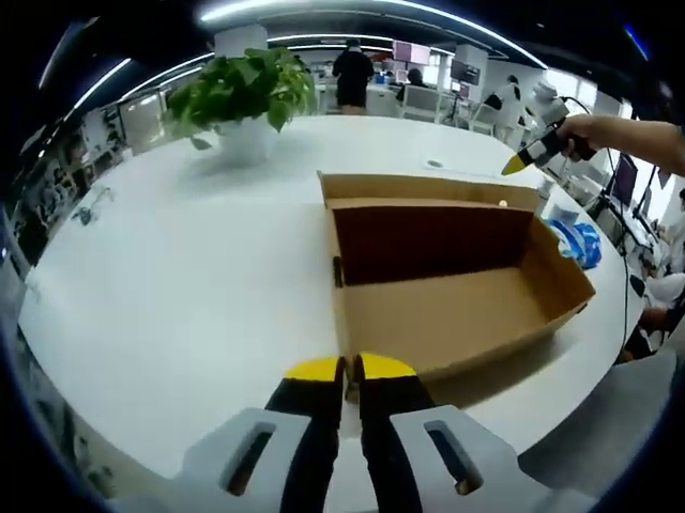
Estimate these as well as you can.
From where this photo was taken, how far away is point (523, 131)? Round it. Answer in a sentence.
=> The camera sees point (523, 131) at a depth of 279cm.
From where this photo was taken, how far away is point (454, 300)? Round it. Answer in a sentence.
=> The camera sees point (454, 300) at a depth of 24cm.
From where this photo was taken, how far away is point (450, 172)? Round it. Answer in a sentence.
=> The camera sees point (450, 172) at a depth of 51cm.
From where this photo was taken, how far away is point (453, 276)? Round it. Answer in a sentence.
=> The camera sees point (453, 276) at a depth of 27cm.
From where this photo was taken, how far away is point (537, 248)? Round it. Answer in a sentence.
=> The camera sees point (537, 248) at a depth of 24cm.
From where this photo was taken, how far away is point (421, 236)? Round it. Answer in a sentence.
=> The camera sees point (421, 236) at a depth of 24cm.
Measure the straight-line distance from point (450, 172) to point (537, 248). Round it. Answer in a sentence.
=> The direct distance between point (450, 172) and point (537, 248) works out to 33cm.
